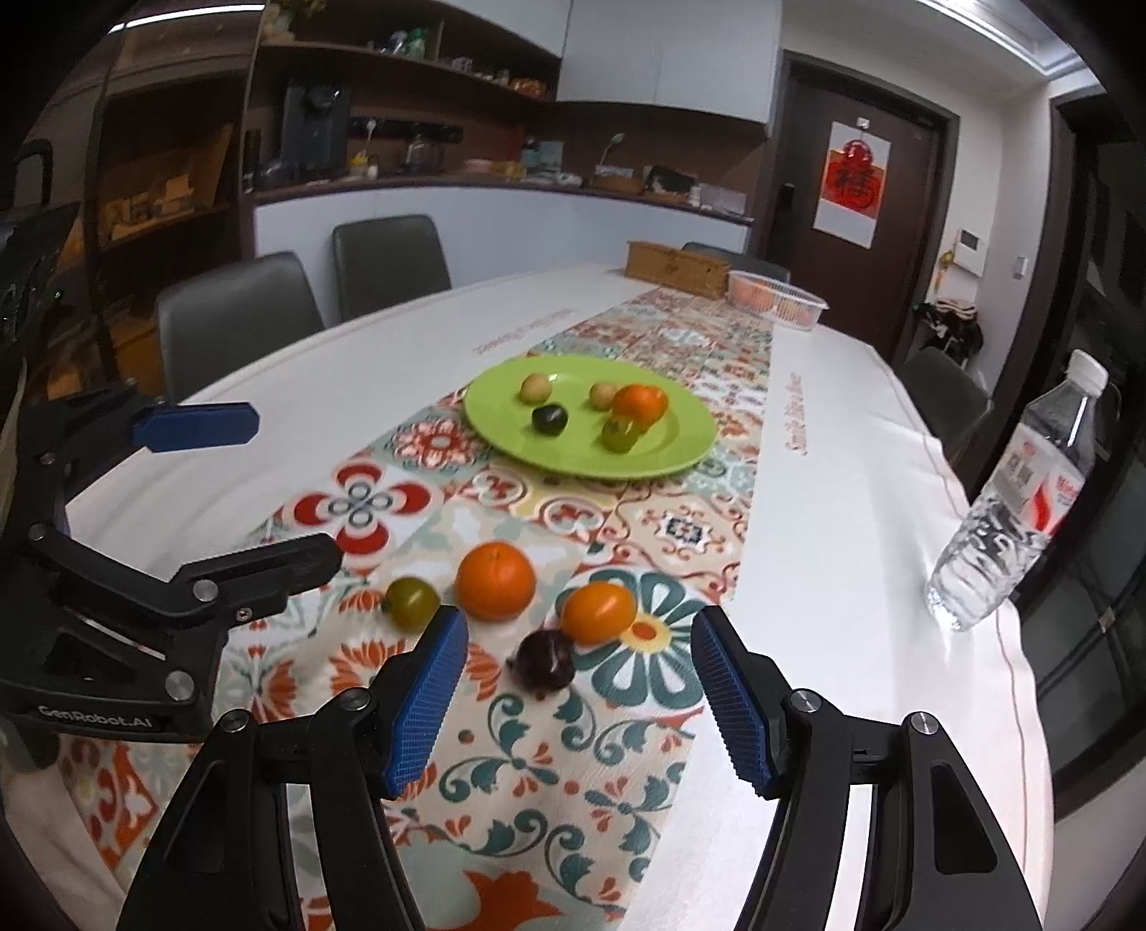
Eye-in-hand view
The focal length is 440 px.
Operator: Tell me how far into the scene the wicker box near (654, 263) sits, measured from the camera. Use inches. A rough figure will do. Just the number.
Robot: 39
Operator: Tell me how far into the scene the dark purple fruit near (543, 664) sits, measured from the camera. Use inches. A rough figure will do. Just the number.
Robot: 7
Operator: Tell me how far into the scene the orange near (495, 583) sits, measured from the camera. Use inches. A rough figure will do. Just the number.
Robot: 8
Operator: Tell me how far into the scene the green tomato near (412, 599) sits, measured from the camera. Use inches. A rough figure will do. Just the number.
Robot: 8
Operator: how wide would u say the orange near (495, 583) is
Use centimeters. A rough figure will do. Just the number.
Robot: 4
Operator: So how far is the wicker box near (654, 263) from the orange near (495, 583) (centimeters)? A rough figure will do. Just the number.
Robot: 101
